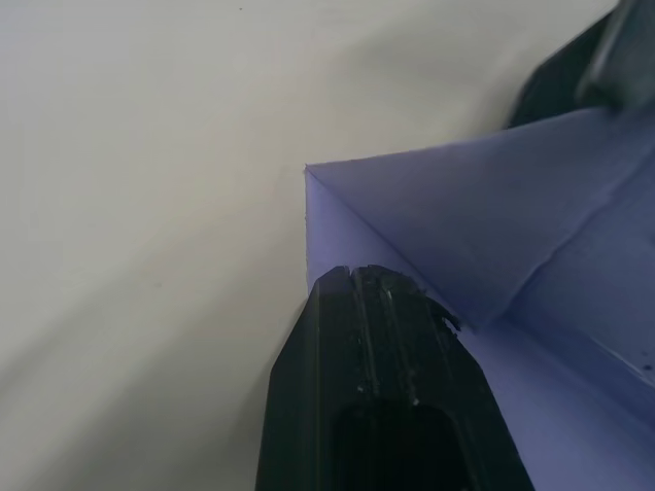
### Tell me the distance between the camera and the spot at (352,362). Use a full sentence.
The spot at (352,362) lies at roughly 5.9 centimetres from the camera.

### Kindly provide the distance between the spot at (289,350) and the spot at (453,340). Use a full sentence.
The distance separating the spot at (289,350) and the spot at (453,340) is roughly 2.9 centimetres.

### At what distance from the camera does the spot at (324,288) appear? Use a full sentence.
The distance between the camera and the spot at (324,288) comes out to 7.5 centimetres.

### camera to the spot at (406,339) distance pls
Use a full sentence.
The estimated depth of the spot at (406,339) from the camera is 6.4 centimetres.

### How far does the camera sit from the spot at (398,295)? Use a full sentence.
The z-distance from the camera to the spot at (398,295) is 7.1 centimetres.

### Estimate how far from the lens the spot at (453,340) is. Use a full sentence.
Along the camera's viewing axis, the spot at (453,340) is 6.7 centimetres out.

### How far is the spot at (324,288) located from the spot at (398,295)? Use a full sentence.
The distance of the spot at (324,288) from the spot at (398,295) is about 1.3 centimetres.

